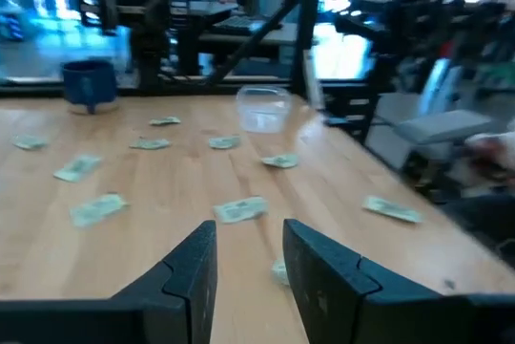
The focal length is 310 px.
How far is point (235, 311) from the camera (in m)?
0.253
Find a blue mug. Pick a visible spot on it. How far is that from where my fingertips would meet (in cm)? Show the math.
Where the fingertips would meet: pixel (247, 229), depth ≈ 11.0 cm
Blue mug: pixel (88, 75), depth ≈ 56.1 cm
Ahead = object depth - fingertip depth = 56.1 - 11.0 = 45.1 cm
Right of the fingertips ≈ -24.9 cm
Down from the fingertips ≈ -20.0 cm
Straight-line distance = sqrt(ahead^2 + right^2 + down^2) = sqrt(45.1^2 + (-24.9)^2 + (-20.0)^2) = 55.3 cm
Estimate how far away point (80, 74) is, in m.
0.558
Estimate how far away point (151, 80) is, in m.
0.715
